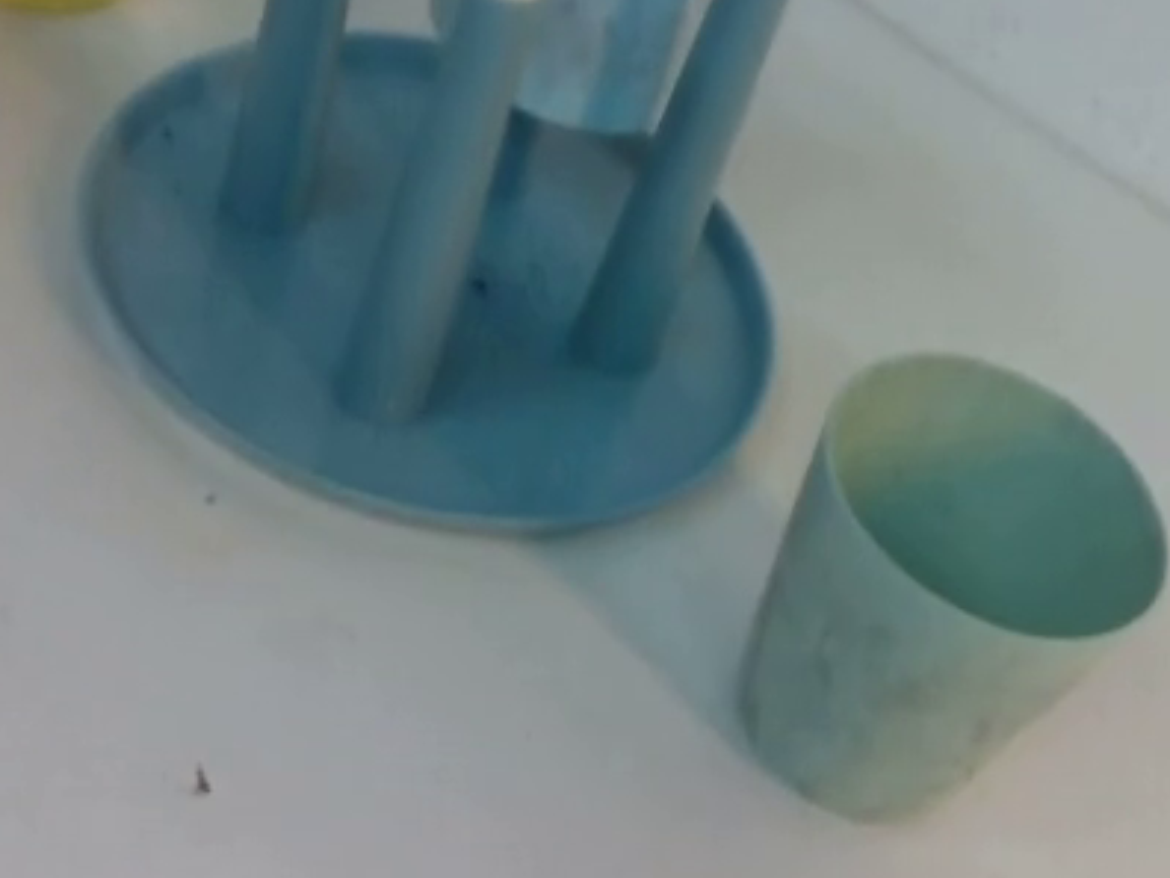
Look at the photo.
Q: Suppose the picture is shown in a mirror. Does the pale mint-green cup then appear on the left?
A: Yes
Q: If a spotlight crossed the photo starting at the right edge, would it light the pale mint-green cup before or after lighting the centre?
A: Before
